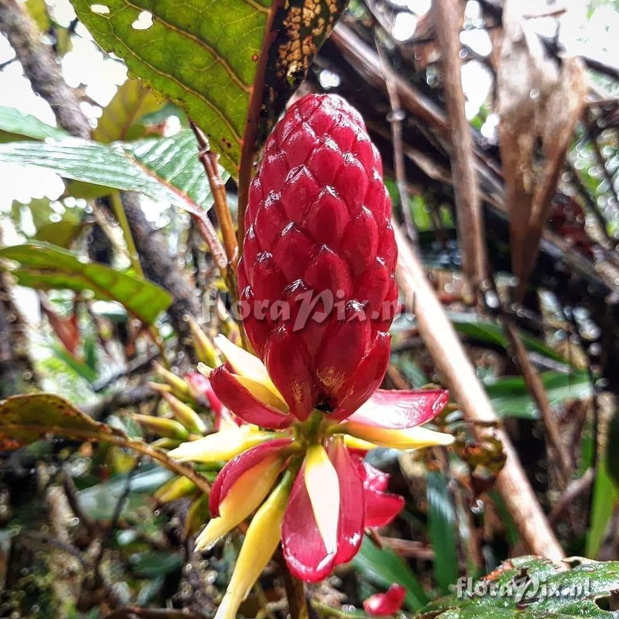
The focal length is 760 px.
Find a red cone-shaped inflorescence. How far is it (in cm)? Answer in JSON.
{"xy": [320, 258], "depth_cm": 20.2}
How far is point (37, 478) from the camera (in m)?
0.466
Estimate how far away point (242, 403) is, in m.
0.212
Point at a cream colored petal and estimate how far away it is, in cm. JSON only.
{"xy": [323, 494], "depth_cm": 20.1}
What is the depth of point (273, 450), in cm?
21.9
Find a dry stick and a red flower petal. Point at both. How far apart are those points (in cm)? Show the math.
Dry stick: pixel (473, 400), depth ≈ 33.1 cm
Red flower petal: pixel (348, 503), depth ≈ 20.8 cm
Gap in the image plane ≈ 6.2 cm
Depth gap = 33.1 − 20.8 = 12.3 cm
Straight-line distance = √(gap in the image plane² + depth gap²) = √(6.2² + 12.3²) = 13.8 cm
